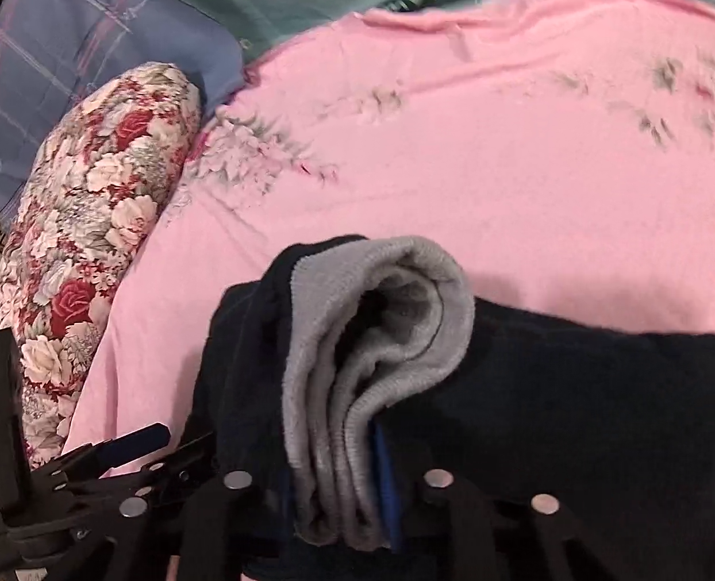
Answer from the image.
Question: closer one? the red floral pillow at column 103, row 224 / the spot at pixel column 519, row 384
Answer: the spot at pixel column 519, row 384

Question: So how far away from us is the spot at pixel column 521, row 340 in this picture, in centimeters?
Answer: 12.5 cm

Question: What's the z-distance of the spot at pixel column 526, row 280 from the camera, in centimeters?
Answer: 17.0 cm

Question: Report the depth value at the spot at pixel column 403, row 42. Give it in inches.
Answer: 13.9 in

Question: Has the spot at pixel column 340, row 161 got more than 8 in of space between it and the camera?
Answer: yes

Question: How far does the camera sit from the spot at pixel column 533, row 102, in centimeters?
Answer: 22.6 cm

